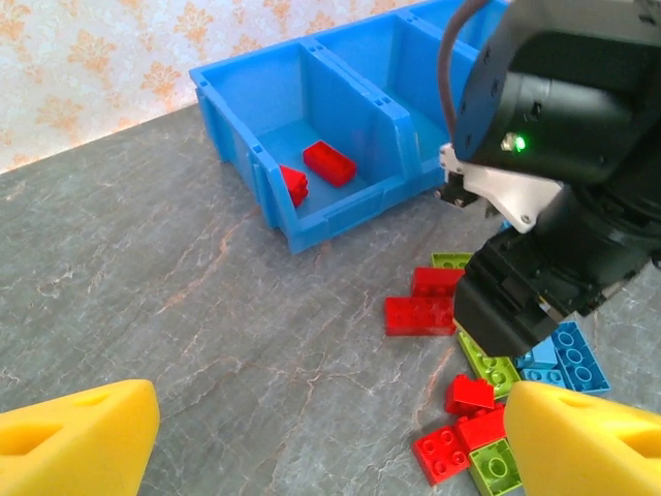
Comparing the point at (337, 14) and the point at (134, 131), the smaller distance from the camera belongs to the point at (134, 131).
Out of the point at (353, 215) and the point at (600, 374), closest to the camera is the point at (600, 374).
Measured point to point, the point at (600, 374) and the point at (202, 49) are 63.8cm apart.
The point at (208, 215) has a depth from the camera of 48.0cm.
